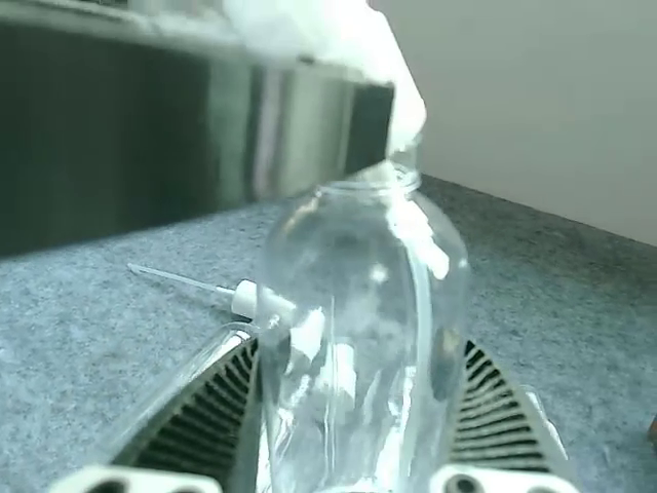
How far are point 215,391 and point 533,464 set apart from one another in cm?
6.1

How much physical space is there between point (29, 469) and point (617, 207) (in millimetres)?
465

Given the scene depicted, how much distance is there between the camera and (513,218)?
1.446 ft

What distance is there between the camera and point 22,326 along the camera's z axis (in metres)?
0.288

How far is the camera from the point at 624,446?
9.52 inches

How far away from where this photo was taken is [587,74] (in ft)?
1.276

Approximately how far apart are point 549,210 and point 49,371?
1.404 feet

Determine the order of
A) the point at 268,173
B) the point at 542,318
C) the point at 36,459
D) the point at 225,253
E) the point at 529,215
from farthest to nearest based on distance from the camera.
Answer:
the point at 529,215
the point at 225,253
the point at 542,318
the point at 36,459
the point at 268,173

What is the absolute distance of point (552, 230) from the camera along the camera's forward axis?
42.5 cm

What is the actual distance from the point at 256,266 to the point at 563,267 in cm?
24.6

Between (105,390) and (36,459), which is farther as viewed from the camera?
(105,390)

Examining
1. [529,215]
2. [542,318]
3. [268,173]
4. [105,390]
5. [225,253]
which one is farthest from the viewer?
[529,215]

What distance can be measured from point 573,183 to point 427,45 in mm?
191

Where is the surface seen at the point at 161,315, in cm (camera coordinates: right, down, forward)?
(-11.7, 4.5, 30.4)

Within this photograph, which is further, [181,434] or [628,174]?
[628,174]

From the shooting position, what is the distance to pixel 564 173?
0.432 m

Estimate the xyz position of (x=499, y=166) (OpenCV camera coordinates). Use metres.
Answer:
(0.159, -0.080, 0.465)

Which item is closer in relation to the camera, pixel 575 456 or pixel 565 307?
pixel 575 456

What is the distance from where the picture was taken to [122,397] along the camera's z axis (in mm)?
249

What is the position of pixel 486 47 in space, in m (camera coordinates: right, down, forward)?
(0.133, -0.182, 0.426)

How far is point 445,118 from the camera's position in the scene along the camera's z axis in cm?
47.6

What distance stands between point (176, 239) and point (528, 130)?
33.1cm

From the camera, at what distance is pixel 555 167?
43.5 centimetres
